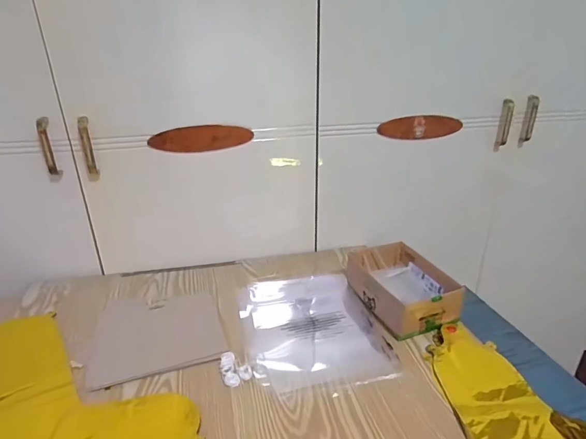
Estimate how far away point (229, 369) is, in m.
0.55
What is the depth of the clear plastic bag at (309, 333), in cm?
63.9
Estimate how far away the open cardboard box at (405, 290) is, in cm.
68.1
